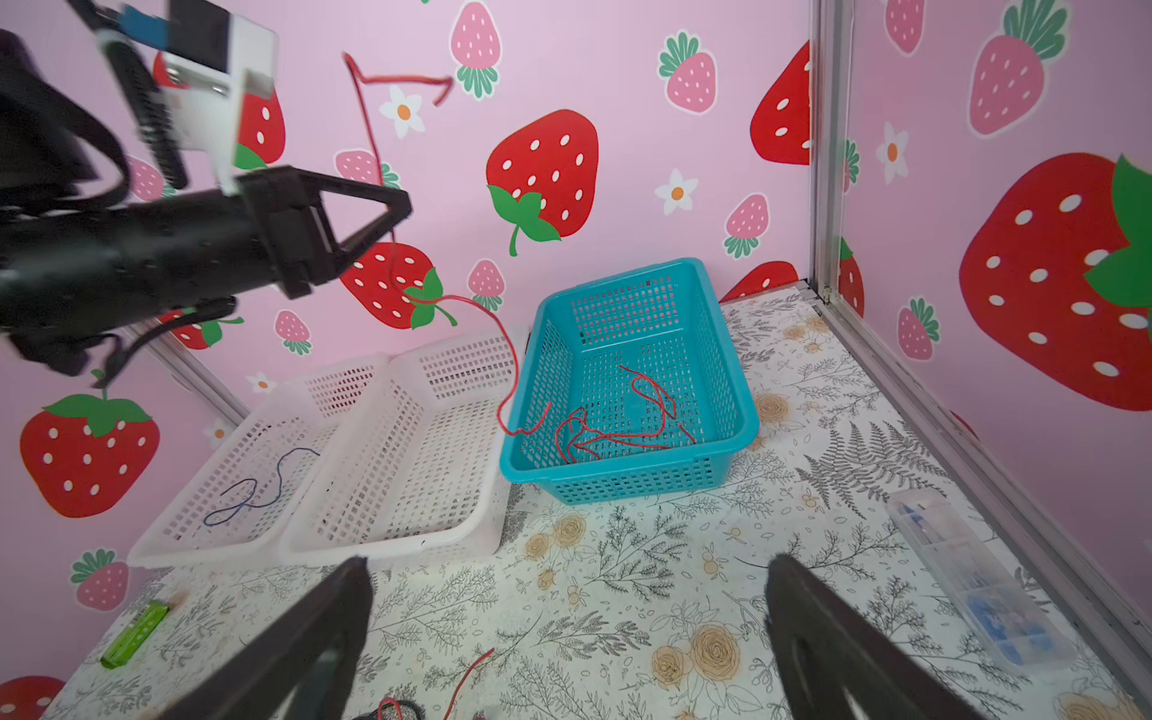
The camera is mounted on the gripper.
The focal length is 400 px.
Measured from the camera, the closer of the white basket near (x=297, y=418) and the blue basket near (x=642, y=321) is the blue basket.
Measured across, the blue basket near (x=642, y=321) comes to 26.0 cm.
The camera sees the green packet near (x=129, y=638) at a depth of 55.0 cm.
